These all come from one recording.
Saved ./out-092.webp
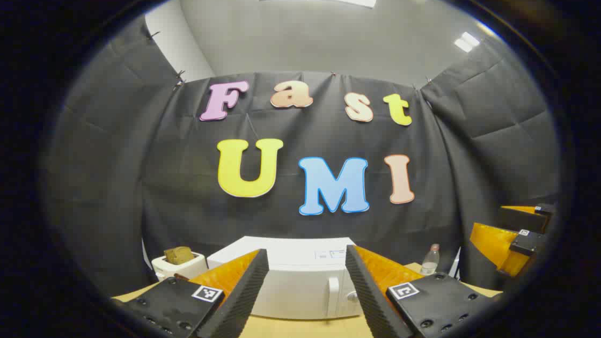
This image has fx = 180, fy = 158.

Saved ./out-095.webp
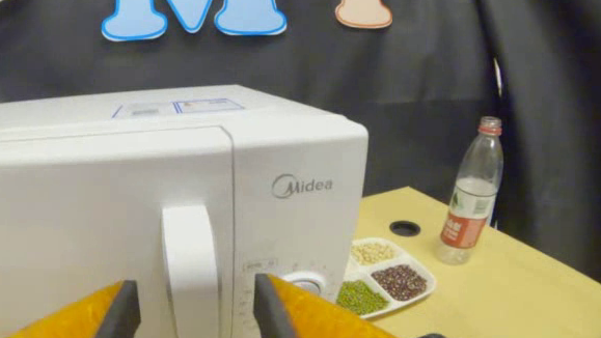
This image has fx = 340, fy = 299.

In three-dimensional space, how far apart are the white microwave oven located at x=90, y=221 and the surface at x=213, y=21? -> 55.7 centimeters
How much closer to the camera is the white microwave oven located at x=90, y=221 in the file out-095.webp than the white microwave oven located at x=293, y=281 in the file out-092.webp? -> 20.1 centimeters
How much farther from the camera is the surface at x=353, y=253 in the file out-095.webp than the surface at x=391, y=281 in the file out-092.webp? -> 40.2 centimeters
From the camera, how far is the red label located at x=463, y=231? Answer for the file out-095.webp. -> 42.7 centimeters
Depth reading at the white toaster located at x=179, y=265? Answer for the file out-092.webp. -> 38.9 centimeters
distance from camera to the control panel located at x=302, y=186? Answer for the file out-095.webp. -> 17.1 centimeters
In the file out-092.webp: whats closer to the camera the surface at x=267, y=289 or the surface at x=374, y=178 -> The surface at x=267, y=289
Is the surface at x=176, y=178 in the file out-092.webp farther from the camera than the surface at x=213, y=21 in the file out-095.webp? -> Yes
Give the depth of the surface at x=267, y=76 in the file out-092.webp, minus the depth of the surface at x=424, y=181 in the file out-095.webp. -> 17.7 centimeters
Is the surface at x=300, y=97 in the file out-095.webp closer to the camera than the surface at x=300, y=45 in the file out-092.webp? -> Yes
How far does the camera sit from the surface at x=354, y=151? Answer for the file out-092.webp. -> 93.2 centimeters
